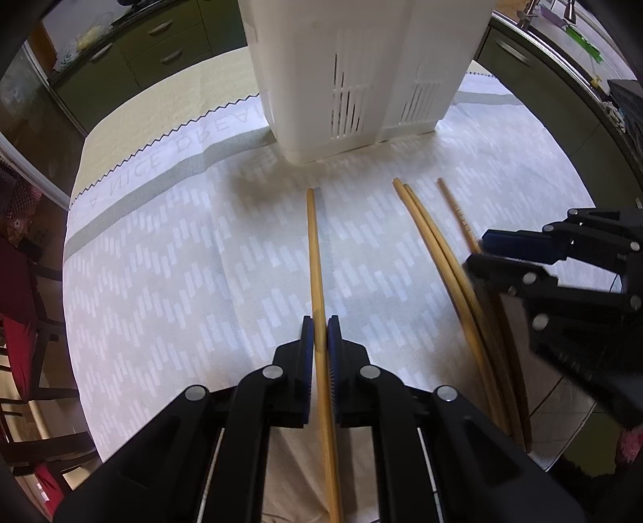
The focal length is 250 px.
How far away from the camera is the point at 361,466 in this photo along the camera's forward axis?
4.17 inches

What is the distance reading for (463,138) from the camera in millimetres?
174

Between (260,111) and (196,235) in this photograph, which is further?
(260,111)

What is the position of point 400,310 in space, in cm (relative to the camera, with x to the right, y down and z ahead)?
(4.6, 2.6, 13.3)

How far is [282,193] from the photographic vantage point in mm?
155

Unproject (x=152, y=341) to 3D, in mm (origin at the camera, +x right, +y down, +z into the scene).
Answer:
(-107, 49, 126)

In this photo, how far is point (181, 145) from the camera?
0.565 feet

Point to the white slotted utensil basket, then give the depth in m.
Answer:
(362,73), 0.098 m

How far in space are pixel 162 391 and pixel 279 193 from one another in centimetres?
15.0

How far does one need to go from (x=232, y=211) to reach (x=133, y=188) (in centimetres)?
10.9

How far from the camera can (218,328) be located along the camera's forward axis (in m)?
0.130

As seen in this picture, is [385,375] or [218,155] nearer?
[385,375]

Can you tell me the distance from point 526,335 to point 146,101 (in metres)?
0.455

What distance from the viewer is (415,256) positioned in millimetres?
142

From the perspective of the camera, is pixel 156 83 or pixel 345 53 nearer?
pixel 345 53

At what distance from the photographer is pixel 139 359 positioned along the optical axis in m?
0.122

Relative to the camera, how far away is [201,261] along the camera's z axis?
142 mm

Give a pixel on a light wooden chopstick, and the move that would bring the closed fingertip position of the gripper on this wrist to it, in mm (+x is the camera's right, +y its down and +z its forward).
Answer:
[316,258], offset (-2, -38, 9)

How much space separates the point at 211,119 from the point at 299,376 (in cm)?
21.7

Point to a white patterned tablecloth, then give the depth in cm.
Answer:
[161,282], 13.8 cm
